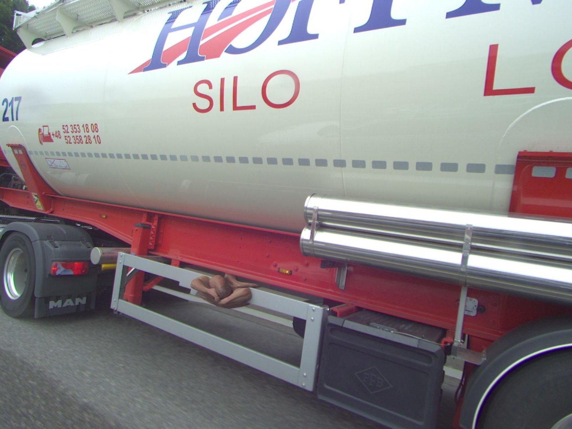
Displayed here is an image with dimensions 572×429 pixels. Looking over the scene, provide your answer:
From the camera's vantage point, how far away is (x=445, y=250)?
354 cm

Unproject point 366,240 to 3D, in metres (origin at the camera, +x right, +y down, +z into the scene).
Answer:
(0.59, 0.18, 2.58)

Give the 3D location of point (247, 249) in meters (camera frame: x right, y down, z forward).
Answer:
(-0.33, 0.29, 3.08)

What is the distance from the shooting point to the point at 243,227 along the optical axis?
305cm

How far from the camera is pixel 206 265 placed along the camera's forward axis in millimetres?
3186

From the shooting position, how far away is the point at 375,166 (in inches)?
84.7

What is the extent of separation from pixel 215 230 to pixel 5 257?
298cm

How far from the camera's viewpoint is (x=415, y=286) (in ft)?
7.58

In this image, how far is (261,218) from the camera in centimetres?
303

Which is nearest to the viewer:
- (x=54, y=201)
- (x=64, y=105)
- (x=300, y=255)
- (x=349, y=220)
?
(x=349, y=220)

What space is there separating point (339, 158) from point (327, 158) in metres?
0.08

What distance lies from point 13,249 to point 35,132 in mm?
1372

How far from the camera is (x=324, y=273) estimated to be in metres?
2.70

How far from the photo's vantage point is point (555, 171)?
5.53ft

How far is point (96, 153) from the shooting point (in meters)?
3.72

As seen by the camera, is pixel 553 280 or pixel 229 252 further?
pixel 229 252

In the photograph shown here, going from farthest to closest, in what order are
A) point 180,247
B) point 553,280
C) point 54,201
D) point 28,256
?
point 54,201, point 28,256, point 180,247, point 553,280

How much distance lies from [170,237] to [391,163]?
7.83ft

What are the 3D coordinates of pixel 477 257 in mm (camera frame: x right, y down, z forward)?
(1821, 395, 3380)

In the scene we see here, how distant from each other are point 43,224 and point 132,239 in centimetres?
230

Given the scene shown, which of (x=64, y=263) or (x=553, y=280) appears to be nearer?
(x=553, y=280)

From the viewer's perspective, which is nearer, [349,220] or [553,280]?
[553,280]

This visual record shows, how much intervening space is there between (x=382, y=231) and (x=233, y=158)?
1.23 m
